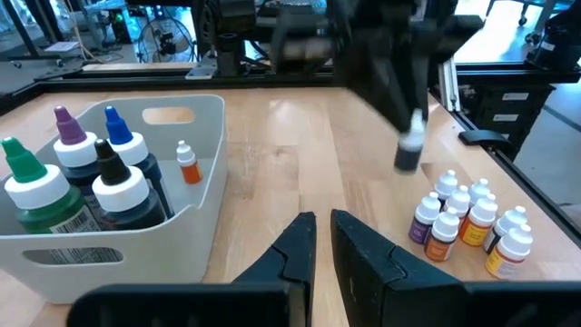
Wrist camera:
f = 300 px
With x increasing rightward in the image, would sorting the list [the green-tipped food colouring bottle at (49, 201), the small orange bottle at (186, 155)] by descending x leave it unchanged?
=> no
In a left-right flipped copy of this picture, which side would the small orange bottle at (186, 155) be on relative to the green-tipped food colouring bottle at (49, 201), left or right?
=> left
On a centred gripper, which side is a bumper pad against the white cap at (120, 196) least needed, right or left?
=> right
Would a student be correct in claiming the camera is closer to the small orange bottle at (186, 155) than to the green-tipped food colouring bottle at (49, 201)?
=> no
